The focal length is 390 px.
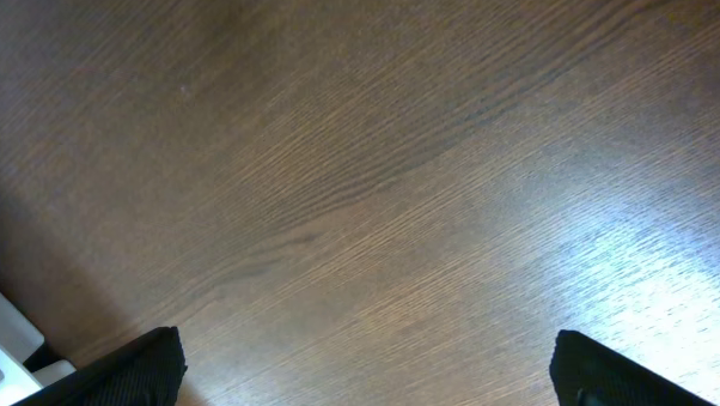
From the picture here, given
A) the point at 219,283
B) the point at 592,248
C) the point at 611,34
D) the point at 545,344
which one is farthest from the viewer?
the point at 219,283

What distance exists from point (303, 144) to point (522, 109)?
0.15 meters

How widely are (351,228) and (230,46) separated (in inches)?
5.98

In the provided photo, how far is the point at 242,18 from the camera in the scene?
26.0cm

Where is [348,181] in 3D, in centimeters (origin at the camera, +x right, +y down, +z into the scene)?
(-0.8, -1.5, 27.9)

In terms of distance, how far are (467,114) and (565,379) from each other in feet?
0.64

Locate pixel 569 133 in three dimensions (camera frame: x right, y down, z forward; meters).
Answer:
(0.136, -0.045, 0.248)

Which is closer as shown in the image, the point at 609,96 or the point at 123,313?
the point at 609,96

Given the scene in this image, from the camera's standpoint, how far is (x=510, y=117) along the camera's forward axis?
0.25m

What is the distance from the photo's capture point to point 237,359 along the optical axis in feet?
1.10

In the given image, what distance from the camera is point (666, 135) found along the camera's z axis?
0.787 ft

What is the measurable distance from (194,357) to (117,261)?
4.15 inches

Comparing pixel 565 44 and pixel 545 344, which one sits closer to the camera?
pixel 565 44

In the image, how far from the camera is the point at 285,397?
0.34 metres

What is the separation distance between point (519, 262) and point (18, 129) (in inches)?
15.68

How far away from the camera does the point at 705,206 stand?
247 mm

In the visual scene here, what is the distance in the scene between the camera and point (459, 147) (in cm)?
26.1

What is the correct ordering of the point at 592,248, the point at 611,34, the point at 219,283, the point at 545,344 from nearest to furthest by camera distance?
the point at 611,34
the point at 592,248
the point at 545,344
the point at 219,283

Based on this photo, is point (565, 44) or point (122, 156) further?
point (122, 156)

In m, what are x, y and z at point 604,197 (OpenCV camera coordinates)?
(0.163, -0.004, 0.255)

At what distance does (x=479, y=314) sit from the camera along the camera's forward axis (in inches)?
11.44

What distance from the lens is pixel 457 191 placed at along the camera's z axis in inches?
10.58

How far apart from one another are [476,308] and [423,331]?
45 millimetres
